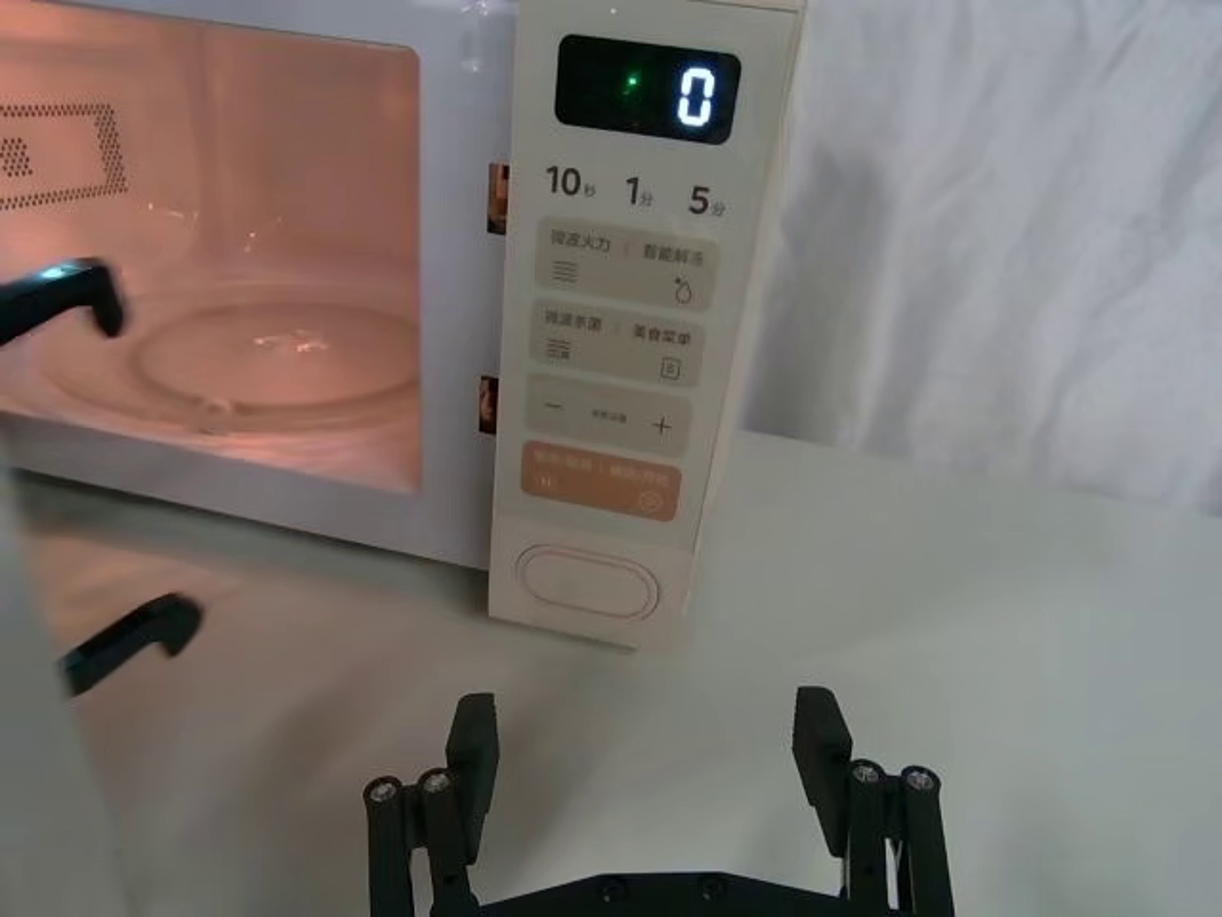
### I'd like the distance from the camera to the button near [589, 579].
approx. 298 mm

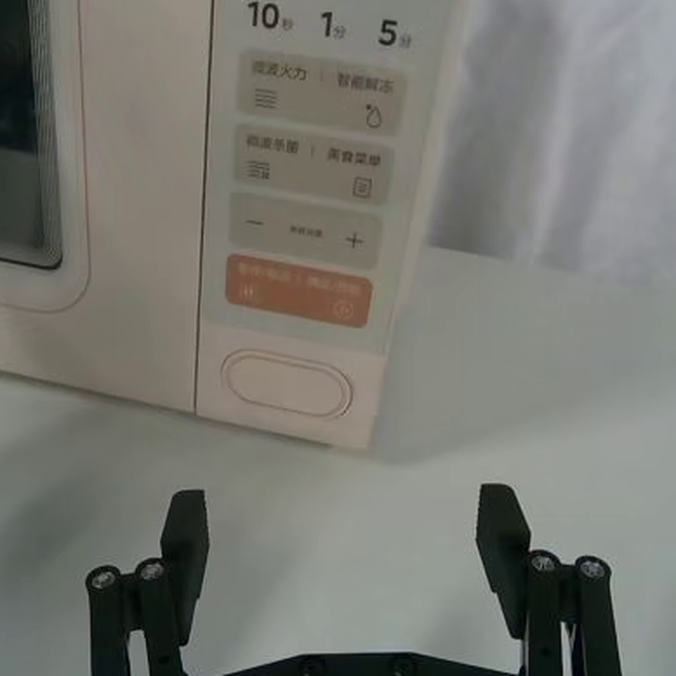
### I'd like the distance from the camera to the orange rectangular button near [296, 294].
approx. 276 mm

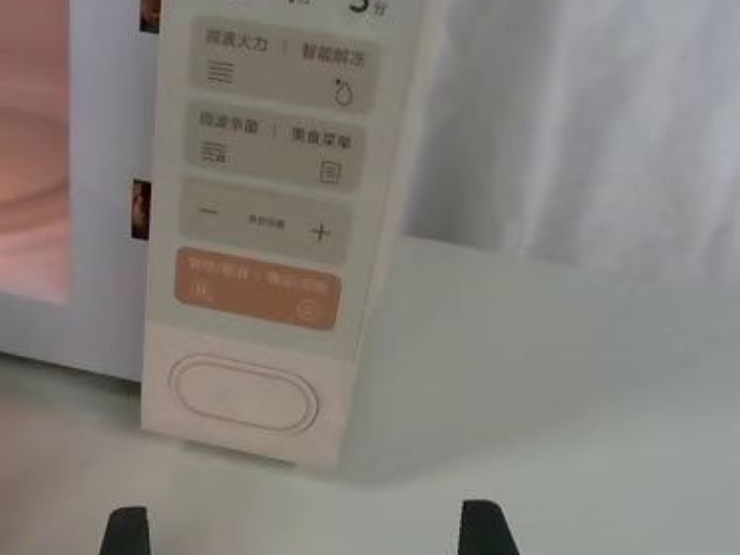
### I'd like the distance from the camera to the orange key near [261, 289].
approx. 277 mm

